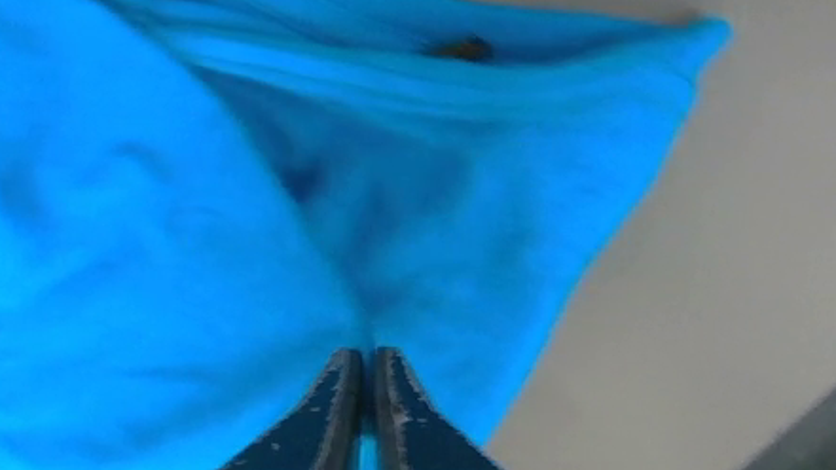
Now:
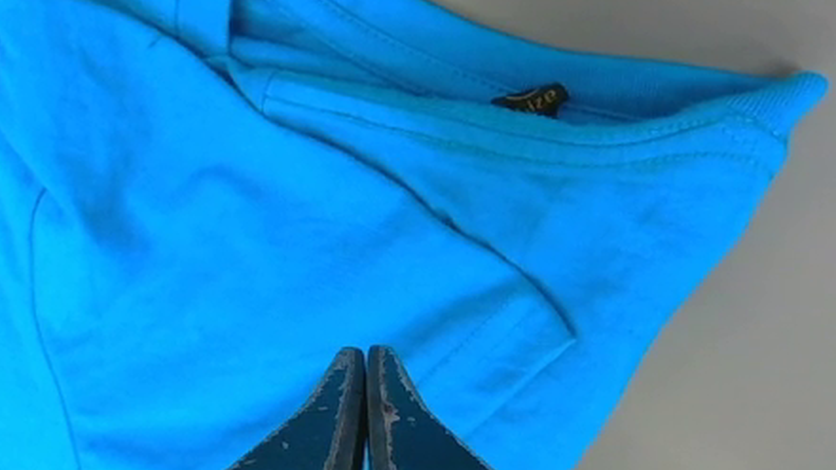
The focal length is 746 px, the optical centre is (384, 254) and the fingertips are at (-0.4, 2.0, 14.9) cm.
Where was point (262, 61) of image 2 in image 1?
[181, 18]
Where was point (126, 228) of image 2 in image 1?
[34, 198]
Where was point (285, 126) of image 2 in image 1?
[205, 84]
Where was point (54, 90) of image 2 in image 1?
out of view
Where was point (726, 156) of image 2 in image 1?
[643, 98]
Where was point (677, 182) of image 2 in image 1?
[596, 124]
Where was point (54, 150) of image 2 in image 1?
out of view
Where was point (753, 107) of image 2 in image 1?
[665, 51]
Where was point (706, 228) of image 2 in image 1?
[624, 169]
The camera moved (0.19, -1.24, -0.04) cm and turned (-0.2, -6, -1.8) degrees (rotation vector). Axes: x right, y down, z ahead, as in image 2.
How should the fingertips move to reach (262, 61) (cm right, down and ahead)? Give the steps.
In image 1: (181, 18)
Lens distortion: small
With the camera's turn undone = (181, 18) rotated by (0.2, 6, 1.8) degrees = (270, 15)
Parallax in y = 15 - 61 = -46 px
Pixels from centre = 15 - 254 = -239 px
Depth = (focal length × move down - pixels from centre × move ahead) / parallax = (746 × (-1.24) - (-239) × (-0.04)) / (-46) = (-925.04 - 9.56) / (-46) = -934.6 / (-46) = 20.3 cm
Right of the camera = (x - centre x) × depth / focal length = (262 - 384) × 20.3 / 746 = -3.3 cm
Down from the camera = (y - centre y) × depth / focal length = (61 - 254) × 20.3 / 746 = -5.3 cm
Offset = (right, down, depth) - fingertips = (-3.3, -5.3, 20.3) - (-0.4, 2.0, 14.9) = (-2.9, -7.3, 5.4) cm
Would closing now pinch that exact spot? no
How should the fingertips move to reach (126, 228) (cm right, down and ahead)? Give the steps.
In image 1: (34, 198)
Lens distortion: small
With the camera's turn undone = (34, 198) rotated by (0.2, 6, 1.8) degrees = (127, 188)
Parallax in y = 188 - 228 = -40 px
Pixels from centre = 188 - 254 = -66 px
Depth = (focal length × move down - pixels from centre × move ahead) / parallax = (746 × (-1.24) - (-66) × (-0.04)) / (-40) = (-925.04 - 2.64) / (-40) = -927.68 / (-40) = 23.2 cm
Right of the camera = (x - centre x) × depth / focal length = (126 - 384) × 23.2 / 746 = -8.0 cm
Down from the camera = (y - centre y) × depth / focal length = (228 - 254) × 23.2 / 746 = -0.8 cm
Offset = (right, down, depth) - fingertips = (-8.0, -0.8, 23.2) - (-0.4, 2.0, 14.9) = (-7.6, -2.8, 8.3) cm
Would closing now pinch that exact spot? no
